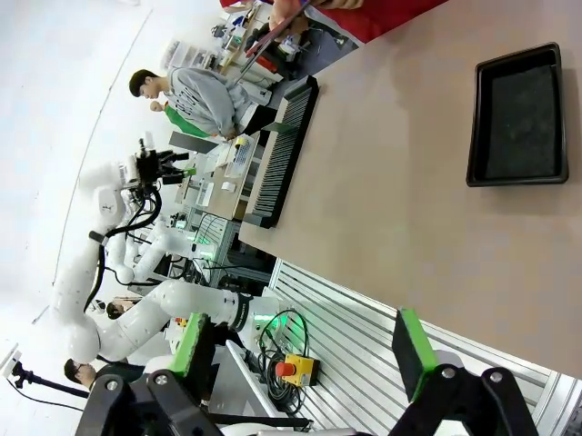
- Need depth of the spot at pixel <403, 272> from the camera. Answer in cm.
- 46.2 cm.
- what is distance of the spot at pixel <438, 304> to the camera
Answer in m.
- 0.387 m.
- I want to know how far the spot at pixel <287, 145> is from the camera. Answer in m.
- 0.967 m.
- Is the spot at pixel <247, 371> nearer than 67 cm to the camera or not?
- No.
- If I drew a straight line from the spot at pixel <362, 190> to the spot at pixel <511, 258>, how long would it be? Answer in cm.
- 33.8 cm.
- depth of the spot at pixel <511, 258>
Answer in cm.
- 31.1 cm.
